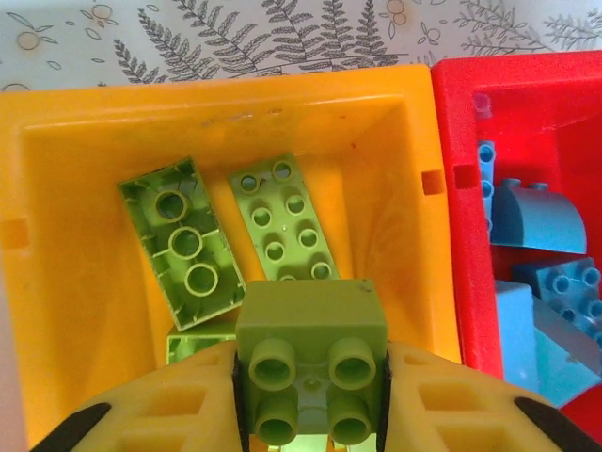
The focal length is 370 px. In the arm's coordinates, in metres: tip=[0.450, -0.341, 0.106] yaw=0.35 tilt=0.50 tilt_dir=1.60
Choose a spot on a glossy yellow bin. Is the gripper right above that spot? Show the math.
Glossy yellow bin: pixel (86, 245)
Going straight down, the gripper lands at: (311, 360)
Gap right in the image ≈ -0.066 m
Gap up in the image ≈ 0.030 m
Image right, in the arm's axes = (cos(yaw), sin(yaw)) = (cos(0.35), sin(0.35)) = (0.939, 0.343)
Image up, in the arm's axes = (-sin(yaw), cos(yaw)) = (-0.343, 0.939)
Move = gap right × image right + gap up × image up = -0.066 × (0.939, 0.343) + 0.030 × (-0.343, 0.939) = (-0.072, 0.006) m
Target = tip + move = (0.450, -0.341) + (-0.072, 0.006) = (0.378, -0.335) m
Length of the move = √((-0.072)² + 0.006²) = 0.072 m
Lined up (within 0.02 m)? 0.072 ≥ 0.02, so no
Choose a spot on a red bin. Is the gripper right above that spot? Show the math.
Red bin: pixel (474, 240)
Going straight down, the gripper lands at: (311, 360)
Gap right in the image ≈ 0.049 m
Gap up in the image ≈ 0.030 m
Image right, in the arm's axes = (cos(yaw), sin(yaw)) = (cos(0.35), sin(0.35)) = (0.939, 0.343)
Image up, in the arm's axes = (-sin(yaw), cos(yaw)) = (-0.343, 0.939)
Move = gap right × image right + gap up × image up = 0.049 × (0.939, 0.343) + 0.030 × (-0.343, 0.939) = (0.036, 0.045) m
Target = tip + move = (0.450, -0.341) + (0.036, 0.045) = (0.486, -0.296) m
Length of the move = √(0.036² + 0.045²) = 0.058 m
Lined up (within 0.02 m)? 0.058 ≥ 0.02, so no
